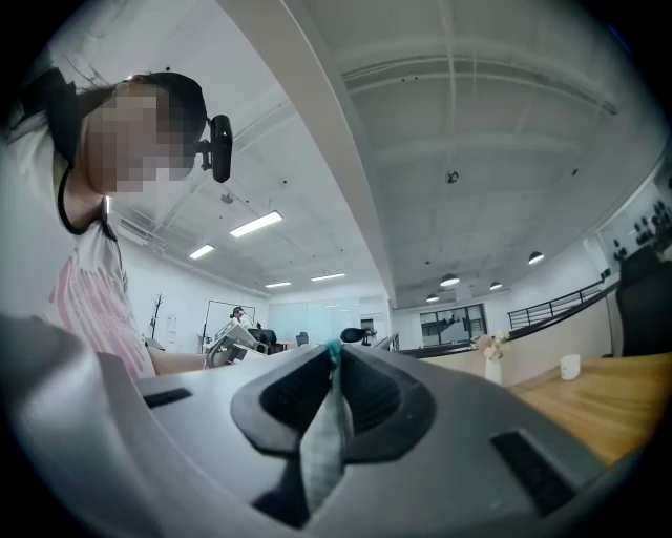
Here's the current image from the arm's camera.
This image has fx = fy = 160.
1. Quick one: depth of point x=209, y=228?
3.64 meters.
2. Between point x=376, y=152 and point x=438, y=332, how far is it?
6.04 meters.
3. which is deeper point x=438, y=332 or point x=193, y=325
Point x=438, y=332.
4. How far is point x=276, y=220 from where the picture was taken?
2.44 meters.
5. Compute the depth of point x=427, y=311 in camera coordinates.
5.41 meters.
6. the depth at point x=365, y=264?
5.72 meters.
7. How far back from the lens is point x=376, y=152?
2.09 meters.
